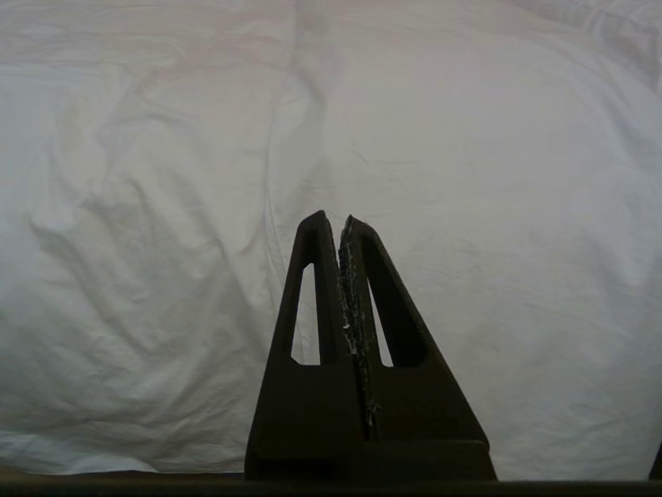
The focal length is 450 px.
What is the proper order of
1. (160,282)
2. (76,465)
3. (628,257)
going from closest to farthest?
(628,257), (160,282), (76,465)

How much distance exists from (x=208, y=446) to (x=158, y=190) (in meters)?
0.297

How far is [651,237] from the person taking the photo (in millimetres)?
378

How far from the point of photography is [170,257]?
41.9cm

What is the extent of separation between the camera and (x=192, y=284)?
0.417 metres

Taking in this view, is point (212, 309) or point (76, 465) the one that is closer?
point (212, 309)

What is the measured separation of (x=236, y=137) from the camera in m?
0.448

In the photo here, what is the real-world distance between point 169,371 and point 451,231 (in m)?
0.307

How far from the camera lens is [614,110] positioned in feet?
1.385

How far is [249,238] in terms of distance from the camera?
40.8 cm

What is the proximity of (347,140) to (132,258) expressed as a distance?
0.236m

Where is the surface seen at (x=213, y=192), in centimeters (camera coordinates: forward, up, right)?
(42.0, 5.3, -11.4)

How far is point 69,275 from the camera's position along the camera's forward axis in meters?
0.421

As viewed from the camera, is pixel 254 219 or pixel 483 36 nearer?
pixel 254 219

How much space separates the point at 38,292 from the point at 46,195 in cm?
9.7

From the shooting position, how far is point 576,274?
14.79 inches

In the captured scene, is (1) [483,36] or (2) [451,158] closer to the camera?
(2) [451,158]

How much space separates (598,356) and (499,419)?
0.309 ft

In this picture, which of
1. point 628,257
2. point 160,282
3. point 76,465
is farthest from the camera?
point 76,465

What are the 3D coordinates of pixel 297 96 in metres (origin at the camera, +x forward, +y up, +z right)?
(0.482, 0.165, -0.038)

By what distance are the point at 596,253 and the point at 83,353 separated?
48.3cm

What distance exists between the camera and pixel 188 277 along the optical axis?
417 mm

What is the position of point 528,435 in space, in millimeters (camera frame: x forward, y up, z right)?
(379, -155, 163)
